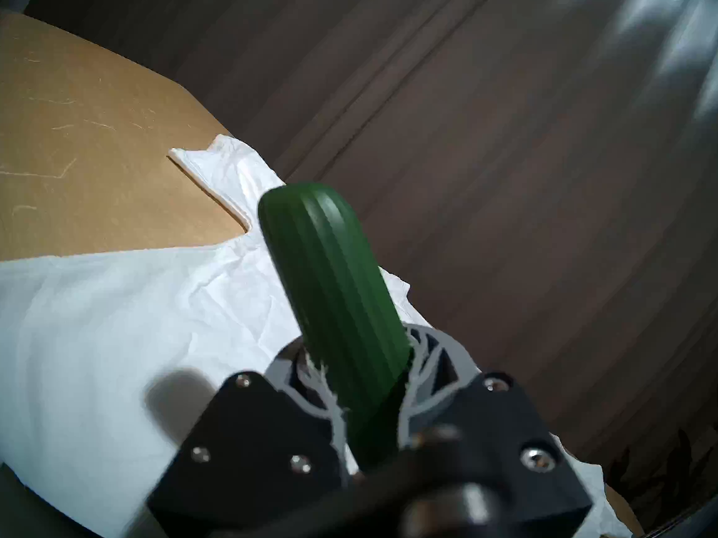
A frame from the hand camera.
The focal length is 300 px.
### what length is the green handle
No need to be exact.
Around 7 cm, longest side.

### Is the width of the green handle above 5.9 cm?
nope

